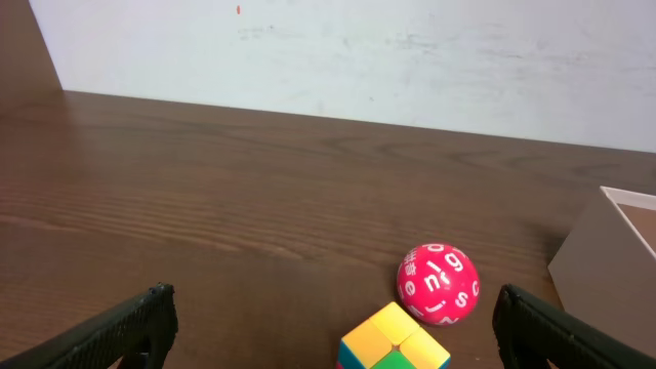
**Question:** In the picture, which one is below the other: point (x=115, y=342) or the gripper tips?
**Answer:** Point (x=115, y=342).

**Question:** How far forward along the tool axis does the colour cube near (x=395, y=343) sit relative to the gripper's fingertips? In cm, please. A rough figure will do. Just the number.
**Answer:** 7

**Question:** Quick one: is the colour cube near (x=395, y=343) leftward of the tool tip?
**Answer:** No.

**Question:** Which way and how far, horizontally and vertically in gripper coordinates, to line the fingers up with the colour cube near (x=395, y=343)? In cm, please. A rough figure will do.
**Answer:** right 4 / down 11

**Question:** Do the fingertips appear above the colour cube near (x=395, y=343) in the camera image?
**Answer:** Yes.

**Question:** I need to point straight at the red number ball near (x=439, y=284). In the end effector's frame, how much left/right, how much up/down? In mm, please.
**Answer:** right 81 / down 101

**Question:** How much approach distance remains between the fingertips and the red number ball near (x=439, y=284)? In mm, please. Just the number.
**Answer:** 117

